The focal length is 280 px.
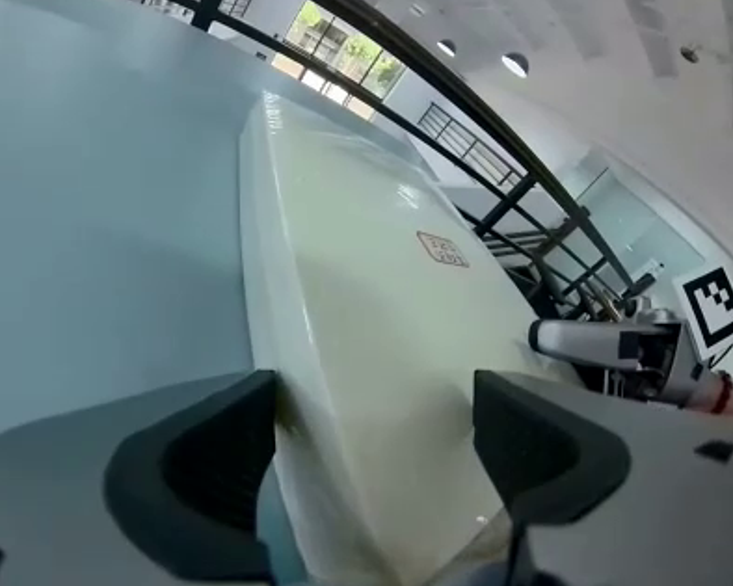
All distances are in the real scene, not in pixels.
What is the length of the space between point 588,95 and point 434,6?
334.8 centimetres

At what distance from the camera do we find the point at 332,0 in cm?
49.4

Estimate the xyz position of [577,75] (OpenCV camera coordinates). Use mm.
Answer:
(3617, -3580, 3124)

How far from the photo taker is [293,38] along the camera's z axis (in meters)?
4.46

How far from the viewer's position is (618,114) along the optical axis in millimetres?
2755

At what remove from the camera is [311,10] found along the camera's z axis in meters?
4.06

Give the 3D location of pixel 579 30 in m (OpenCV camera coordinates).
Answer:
(3.141, -3.724, 2.331)

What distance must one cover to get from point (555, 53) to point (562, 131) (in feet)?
4.80

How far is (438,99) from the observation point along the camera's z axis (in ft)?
18.28

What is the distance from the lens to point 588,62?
2914 mm

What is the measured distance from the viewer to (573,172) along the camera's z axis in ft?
12.61

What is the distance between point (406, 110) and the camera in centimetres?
583.8

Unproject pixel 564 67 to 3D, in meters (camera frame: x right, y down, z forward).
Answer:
(3.522, -3.860, 3.273)

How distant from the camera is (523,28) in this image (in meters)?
2.99

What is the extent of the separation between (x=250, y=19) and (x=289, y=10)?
855mm

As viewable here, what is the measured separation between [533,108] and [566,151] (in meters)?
1.18

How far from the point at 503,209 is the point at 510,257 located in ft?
9.57

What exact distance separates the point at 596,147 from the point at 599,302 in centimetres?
345.9
